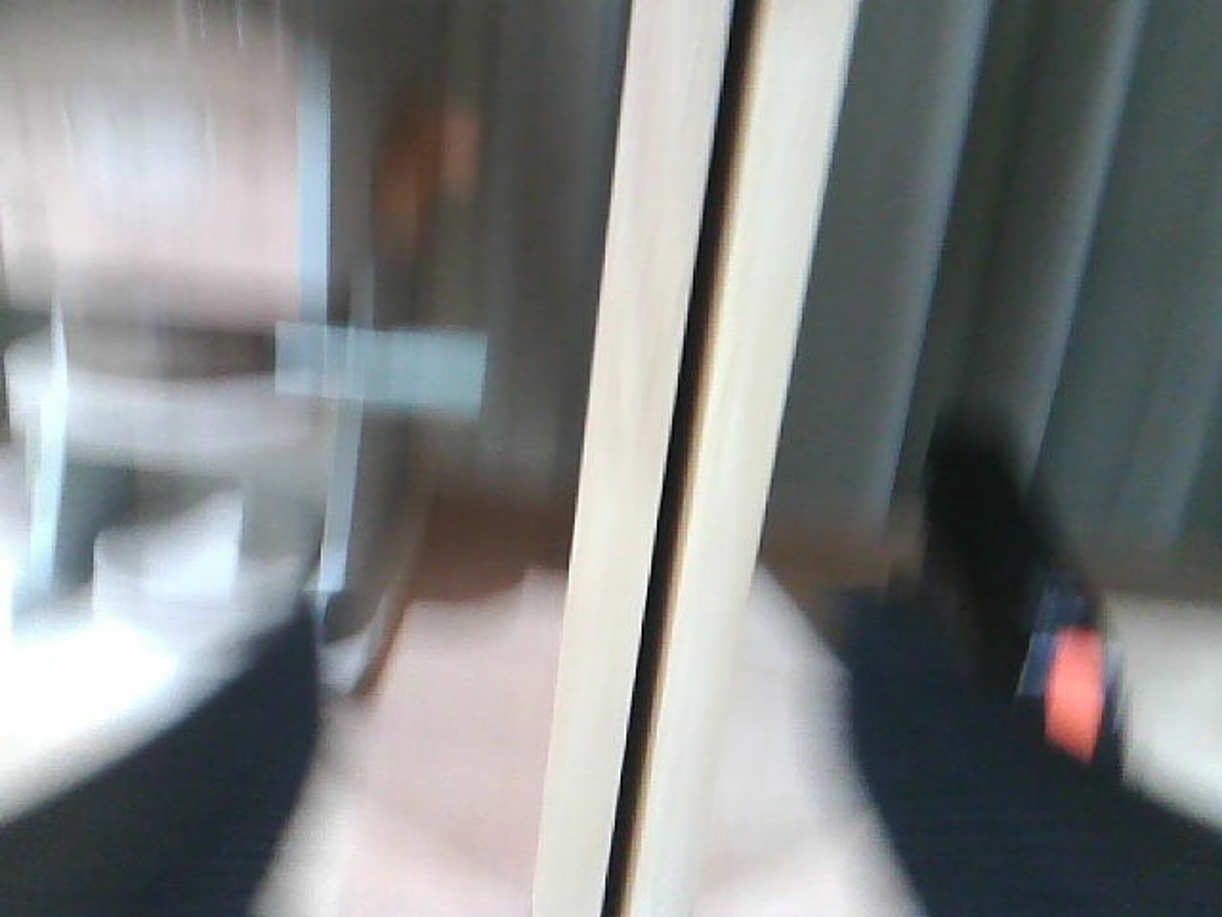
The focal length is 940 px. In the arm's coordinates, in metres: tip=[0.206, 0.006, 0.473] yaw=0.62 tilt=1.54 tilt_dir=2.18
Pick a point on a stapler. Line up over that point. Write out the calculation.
Stapler: pixel (1070, 677)
Where the gripper would land: below the image
Offset right in the image ≈ 0.169 m
Offset up in the image ≈ 0.146 m
Image right, in the arm's axes = (cos(yaw), sin(yaw)) = (cos(0.62), sin(0.62)) = (0.814, 0.581)
Image up, in the arm's axes = (-sin(yaw), cos(yaw)) = (-0.581, 0.814)
Move = offset right * image right + offset up * image up = 0.169 * (0.814, 0.581) + 0.146 * (-0.581, 0.814) = (0.053, 0.217) m
New position = tip + move = (0.206, 0.006) + (0.053, 0.217) = (0.259, 0.223) m
Distance to move = sqrt(0.053^2 + 0.217^2) = 0.223 m
Lined up to begin with (within 0.02 m)? 0.223 >= 0.02, so no
